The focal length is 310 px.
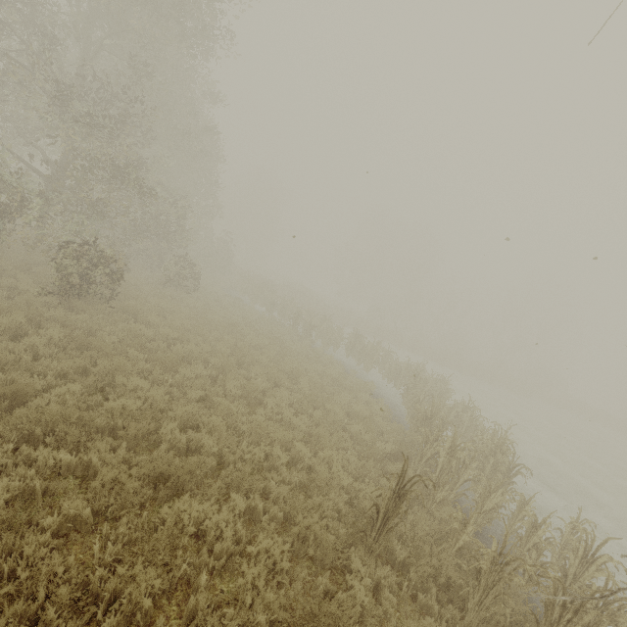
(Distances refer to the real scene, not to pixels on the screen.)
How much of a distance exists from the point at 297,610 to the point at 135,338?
339 inches

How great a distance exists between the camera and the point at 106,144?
12.4 m

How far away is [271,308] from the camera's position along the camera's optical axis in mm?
23500

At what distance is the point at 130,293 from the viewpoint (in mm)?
14695

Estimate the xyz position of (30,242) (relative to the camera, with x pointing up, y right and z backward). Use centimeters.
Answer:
(350, -1392, -1544)

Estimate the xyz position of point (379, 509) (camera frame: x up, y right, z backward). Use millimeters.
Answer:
(-3307, 1113, -5277)

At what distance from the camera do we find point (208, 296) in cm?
1984

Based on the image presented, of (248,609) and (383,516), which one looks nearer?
(248,609)

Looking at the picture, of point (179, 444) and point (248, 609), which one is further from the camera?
point (179, 444)

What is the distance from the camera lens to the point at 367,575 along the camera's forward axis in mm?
4703

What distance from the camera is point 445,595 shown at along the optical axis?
5086mm

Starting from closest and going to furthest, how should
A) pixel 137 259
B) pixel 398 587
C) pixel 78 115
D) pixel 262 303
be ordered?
1. pixel 398 587
2. pixel 78 115
3. pixel 137 259
4. pixel 262 303

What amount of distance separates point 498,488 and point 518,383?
32161 millimetres

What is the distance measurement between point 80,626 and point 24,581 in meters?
0.74

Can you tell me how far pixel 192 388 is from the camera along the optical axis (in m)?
8.18

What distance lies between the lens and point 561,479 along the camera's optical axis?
14.2m

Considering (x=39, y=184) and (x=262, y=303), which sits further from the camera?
(x=262, y=303)

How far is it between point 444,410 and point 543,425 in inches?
711

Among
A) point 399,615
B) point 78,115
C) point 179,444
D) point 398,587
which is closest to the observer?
point 399,615

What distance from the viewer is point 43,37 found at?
507 inches

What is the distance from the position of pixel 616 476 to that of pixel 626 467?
479 cm
